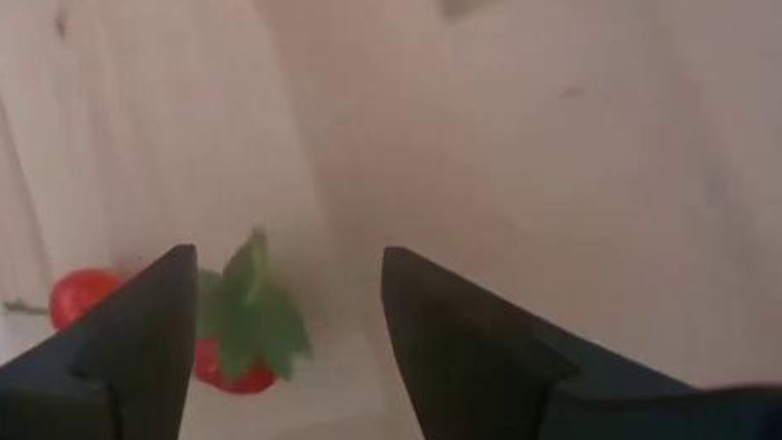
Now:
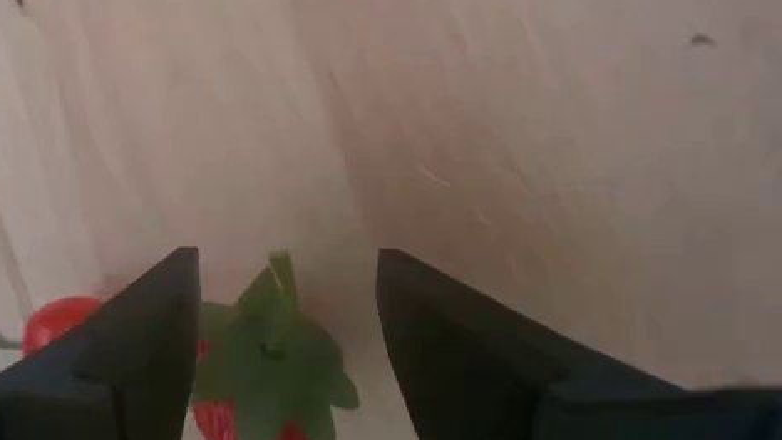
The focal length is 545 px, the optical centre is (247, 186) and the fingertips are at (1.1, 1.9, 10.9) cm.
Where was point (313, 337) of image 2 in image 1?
[280, 300]
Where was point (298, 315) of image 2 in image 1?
[269, 283]
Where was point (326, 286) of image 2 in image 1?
[297, 272]
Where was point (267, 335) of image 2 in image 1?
[244, 295]
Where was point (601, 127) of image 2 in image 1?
[502, 154]
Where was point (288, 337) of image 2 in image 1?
[260, 298]
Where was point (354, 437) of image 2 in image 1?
[311, 379]
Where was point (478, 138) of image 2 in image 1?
[412, 155]
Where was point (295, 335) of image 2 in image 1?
[265, 298]
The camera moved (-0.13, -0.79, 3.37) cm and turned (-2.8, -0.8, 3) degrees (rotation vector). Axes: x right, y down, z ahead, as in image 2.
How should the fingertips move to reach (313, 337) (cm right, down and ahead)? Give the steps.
Same point in image 1: (280, 300)
Lens distortion: small
Corrected for the turn = (280, 300) rotated by (2.8, 0.8, -3) degrees = (292, 271)
Disparity in y = 271 − 337 = -66 px
Pixels from centre = 271 − 186 = 85 px
Depth = (focal length × move down − pixels from centre × move ahead) / disparity = (545 × (-0.79) − 85 × 3.37) / (-66) = (-430.55 − 286.45) / (-66) = -717 / (-66) = 10.9 cm
Right of the camera = (x − centre x) × depth / focal length = (313 − 247) × 10.9 / 545 = 1.3 cm
Down from the camera = (y − centre y) × depth / focal length = (337 − 186) × 10.9 / 545 = 3.0 cm
Offset = (right, down, depth) − fingertips = (1.3, 3.0, 10.9) − (1.1, 1.9, 10.9) = (0.2, 1.1, 0.0) cm
If I closed now, would that point be between the fingertips? maybe
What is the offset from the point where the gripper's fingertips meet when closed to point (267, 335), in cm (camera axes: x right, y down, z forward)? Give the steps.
Same point in image 1: (244, 295)
Lens distortion: small
Corrected for the turn = (244, 295) rotated by (2.8, 0.8, -3) degrees = (257, 267)
Disparity in y = 267 − 335 = -68 px
Pixels from centre = 267 − 186 = 81 px
Depth = (focal length × move down − pixels from centre × move ahead) / disparity = (545 × (-0.79) − 81 × 3.37) / (-68) = (-430.55 − 272.97) / (-68) = -703.52 / (-68) = 10.3 cm
Right of the camera = (x − centre x) × depth / focal length = (267 − 247) × 10.3 / 545 = 0.4 cm
Down from the camera = (y − centre y) × depth / focal length = (335 − 186) × 10.3 / 545 = 2.8 cm
Offset = (right, down, depth) − fingertips = (0.4, 2.8, 10.3) − (1.1, 1.9, 10.9) = (-0.7, 0.9, -0.6) cm
If I closed now, would that point be between the fingertips? yes
